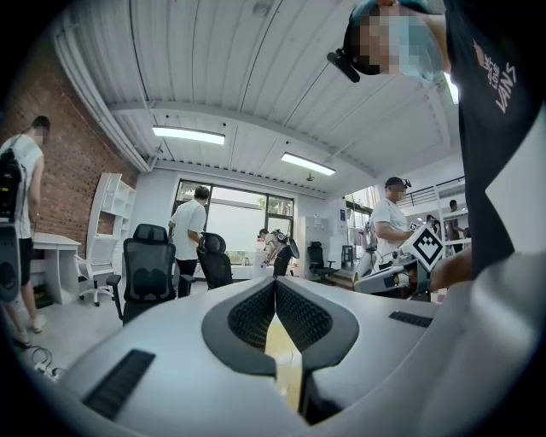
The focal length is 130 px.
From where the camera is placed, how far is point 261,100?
1502 millimetres

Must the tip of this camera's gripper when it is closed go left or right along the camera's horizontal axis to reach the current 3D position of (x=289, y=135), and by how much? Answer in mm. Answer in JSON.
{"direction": "right", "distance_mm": 258}

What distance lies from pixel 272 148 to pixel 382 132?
87.35 inches

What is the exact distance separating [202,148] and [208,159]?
1.353ft

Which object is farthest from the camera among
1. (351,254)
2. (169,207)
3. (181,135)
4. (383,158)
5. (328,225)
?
(351,254)

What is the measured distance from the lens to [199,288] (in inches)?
94.63

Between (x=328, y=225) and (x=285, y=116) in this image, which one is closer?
(x=285, y=116)

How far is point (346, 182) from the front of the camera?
3756 millimetres

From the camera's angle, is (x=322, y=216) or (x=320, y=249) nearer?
(x=320, y=249)

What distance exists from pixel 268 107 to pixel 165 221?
340.9 centimetres

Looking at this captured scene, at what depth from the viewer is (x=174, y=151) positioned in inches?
99.19

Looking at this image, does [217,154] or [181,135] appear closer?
[181,135]

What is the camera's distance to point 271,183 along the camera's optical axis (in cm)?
393.1

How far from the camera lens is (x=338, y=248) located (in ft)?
13.318

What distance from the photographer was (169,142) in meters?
2.177

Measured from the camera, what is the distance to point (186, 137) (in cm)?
166.8

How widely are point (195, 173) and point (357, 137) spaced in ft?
12.930

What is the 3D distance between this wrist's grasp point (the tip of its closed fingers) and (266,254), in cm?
319.9

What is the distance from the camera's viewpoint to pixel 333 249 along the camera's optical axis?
398.4 centimetres

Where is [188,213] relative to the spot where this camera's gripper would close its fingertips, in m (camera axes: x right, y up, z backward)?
(-0.964, 0.078, -1.192)

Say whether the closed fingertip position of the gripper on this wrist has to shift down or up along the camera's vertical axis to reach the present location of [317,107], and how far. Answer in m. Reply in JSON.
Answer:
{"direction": "up", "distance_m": 1.689}

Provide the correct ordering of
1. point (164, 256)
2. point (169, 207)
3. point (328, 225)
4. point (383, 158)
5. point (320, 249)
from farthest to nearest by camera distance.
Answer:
1. point (328, 225)
2. point (320, 249)
3. point (169, 207)
4. point (383, 158)
5. point (164, 256)

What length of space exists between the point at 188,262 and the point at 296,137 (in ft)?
8.060

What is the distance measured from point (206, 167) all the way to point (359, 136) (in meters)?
3.663

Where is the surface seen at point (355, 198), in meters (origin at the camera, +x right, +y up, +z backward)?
(3.851, 0.830, -5.492)

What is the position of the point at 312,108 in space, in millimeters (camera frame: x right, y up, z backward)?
(589, 1632, -1585)

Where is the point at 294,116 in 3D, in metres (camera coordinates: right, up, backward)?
(0.336, 1.605, -1.764)
